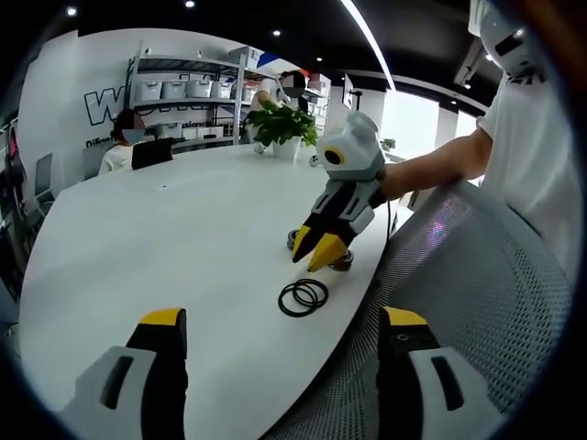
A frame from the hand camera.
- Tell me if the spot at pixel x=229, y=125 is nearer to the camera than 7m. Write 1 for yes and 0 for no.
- 1
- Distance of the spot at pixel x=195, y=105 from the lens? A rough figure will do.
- Measured from the camera, the spot at pixel x=195, y=105 is 2.3m away.
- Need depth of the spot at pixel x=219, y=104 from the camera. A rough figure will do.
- The estimated depth of the spot at pixel x=219, y=104 from the camera is 2.3m.
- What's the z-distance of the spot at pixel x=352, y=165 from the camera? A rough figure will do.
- From the viewpoint of this photo, the spot at pixel x=352, y=165 is 0.2m away.
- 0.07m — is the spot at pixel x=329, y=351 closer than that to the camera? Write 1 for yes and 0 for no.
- 0
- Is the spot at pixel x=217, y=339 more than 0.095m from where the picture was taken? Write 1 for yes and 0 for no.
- 1
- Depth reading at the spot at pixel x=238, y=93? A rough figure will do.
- The z-distance from the camera to the spot at pixel x=238, y=93 is 2.2m.
